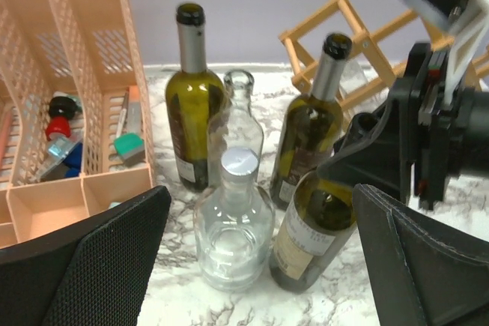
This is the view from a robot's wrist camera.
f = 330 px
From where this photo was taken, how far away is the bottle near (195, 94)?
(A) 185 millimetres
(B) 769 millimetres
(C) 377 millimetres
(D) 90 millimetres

C

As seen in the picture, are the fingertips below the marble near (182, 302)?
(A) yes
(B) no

B

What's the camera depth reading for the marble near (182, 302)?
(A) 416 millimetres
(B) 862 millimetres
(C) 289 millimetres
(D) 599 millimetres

A

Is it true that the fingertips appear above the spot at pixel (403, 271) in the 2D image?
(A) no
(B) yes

B

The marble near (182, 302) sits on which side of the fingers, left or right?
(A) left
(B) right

A

